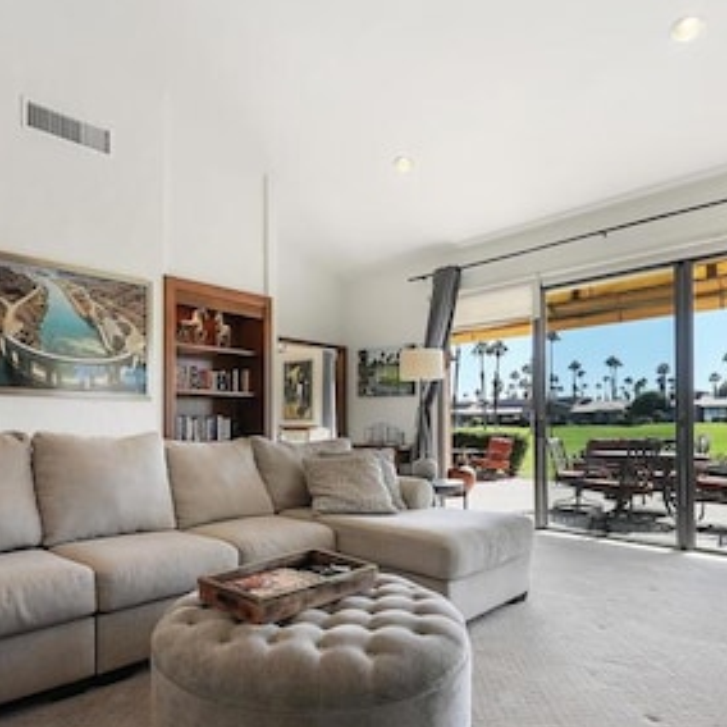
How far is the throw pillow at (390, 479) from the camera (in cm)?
328.3
